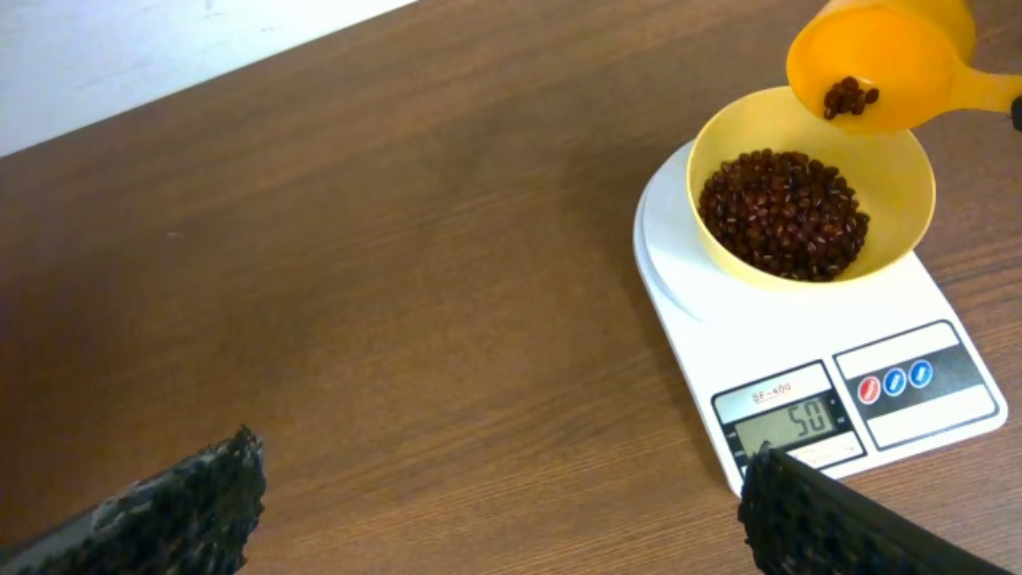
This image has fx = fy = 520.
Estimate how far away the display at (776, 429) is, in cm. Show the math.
True size ≈ 5.1 cm
Endpoints: (741, 441), (827, 412)
Size in pixels = √((827 - 741)² + (441 - 412)²) = 91 px
Distance = focal length · true size / size in pixels = 520 · 5.1 / 91 = 29.1 cm
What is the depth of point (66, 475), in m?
0.379
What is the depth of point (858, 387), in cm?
29.0
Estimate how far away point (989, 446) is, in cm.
28.6
